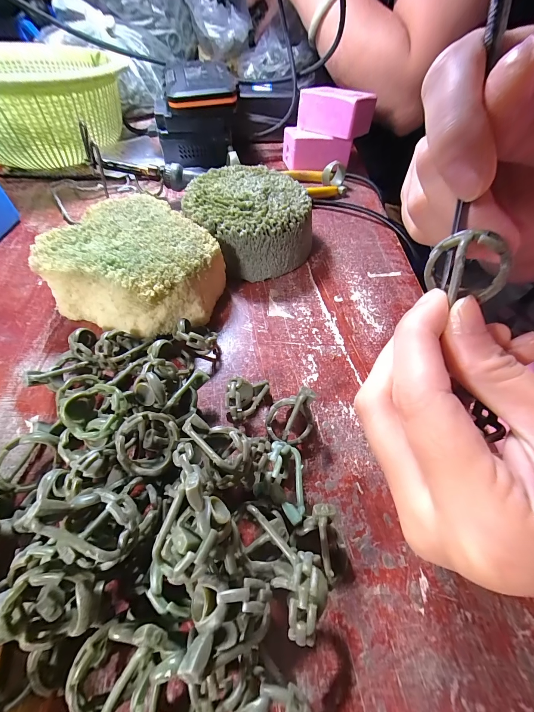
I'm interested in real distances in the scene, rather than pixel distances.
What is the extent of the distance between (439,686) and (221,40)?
70.9 cm

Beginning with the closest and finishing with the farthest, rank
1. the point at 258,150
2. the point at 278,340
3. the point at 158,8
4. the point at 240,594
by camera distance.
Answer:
1. the point at 240,594
2. the point at 278,340
3. the point at 258,150
4. the point at 158,8

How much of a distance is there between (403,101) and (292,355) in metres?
0.375

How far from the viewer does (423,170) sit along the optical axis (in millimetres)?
107

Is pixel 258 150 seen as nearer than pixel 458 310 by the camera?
No

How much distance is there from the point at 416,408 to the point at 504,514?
30 millimetres

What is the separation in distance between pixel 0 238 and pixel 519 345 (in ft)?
1.207

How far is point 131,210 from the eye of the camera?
0.658ft

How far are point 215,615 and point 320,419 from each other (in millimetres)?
99

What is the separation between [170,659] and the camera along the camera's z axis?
0.298ft

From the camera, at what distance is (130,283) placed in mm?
162

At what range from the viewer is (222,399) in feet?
0.544

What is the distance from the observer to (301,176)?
314 millimetres

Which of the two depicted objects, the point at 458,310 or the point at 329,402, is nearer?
the point at 458,310

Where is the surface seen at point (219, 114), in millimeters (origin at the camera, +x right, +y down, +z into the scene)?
(-48, -250, 287)

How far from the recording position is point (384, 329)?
0.657 feet

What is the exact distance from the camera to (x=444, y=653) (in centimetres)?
10.7

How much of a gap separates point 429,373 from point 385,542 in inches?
3.71

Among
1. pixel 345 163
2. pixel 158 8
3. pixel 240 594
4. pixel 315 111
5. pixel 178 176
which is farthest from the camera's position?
pixel 158 8

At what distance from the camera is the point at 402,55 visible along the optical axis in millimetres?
316

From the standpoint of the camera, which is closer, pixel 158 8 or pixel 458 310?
pixel 458 310

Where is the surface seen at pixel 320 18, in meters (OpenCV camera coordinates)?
(0.063, -0.396, 0.326)

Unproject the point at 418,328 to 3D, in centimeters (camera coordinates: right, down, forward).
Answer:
(4.8, -0.9, 8.8)
